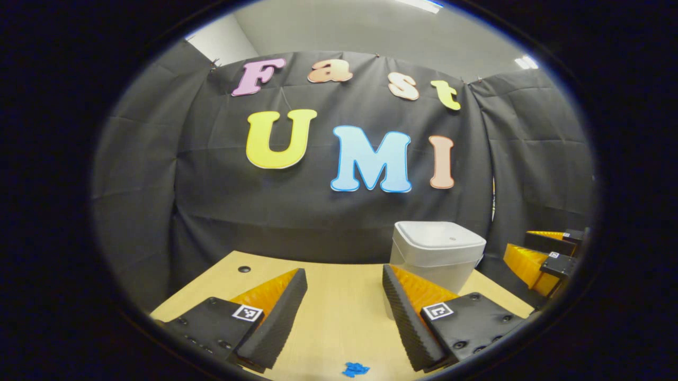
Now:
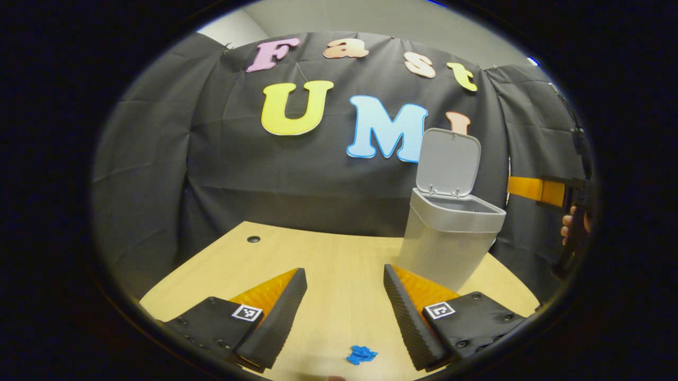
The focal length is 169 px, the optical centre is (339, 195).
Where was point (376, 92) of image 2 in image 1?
[360, 120]
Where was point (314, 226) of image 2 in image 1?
[303, 257]
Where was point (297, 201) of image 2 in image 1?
[284, 233]
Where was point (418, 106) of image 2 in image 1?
[401, 133]
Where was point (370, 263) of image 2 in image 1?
[358, 288]
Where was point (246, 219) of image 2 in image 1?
[236, 249]
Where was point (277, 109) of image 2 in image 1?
[262, 140]
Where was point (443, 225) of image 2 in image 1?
[423, 262]
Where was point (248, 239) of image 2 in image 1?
[239, 269]
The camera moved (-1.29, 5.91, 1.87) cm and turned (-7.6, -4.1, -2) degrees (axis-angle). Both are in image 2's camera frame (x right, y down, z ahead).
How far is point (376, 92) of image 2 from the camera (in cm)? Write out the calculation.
Match in image 1: (360, 120)
Lens distortion: too large to triangulate
Depth ~ 62.6 cm
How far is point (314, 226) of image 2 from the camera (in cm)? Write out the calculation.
Match in image 1: (303, 257)
Lens distortion: too large to triangulate
Depth ~ 76.3 cm
